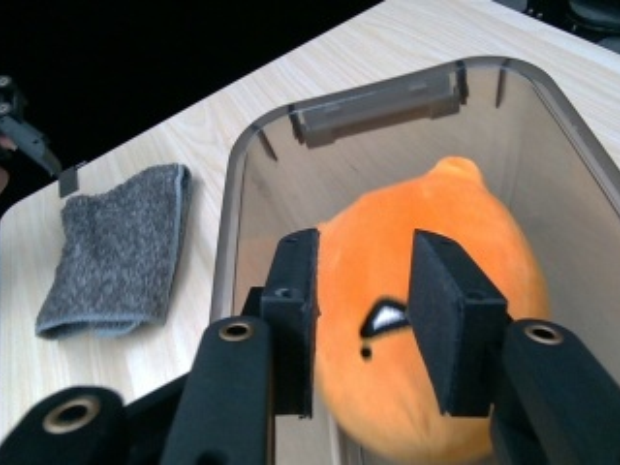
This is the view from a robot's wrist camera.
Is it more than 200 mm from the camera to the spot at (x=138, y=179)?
Yes.
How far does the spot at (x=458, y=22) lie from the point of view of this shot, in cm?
About 46.8 cm.
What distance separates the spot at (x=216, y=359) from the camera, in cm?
About 6.1 cm.
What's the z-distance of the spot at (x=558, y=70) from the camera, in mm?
About 381 mm.
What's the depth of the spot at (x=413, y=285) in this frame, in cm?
About 10.7 cm.
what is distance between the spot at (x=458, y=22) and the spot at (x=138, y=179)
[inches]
About 15.1 in.
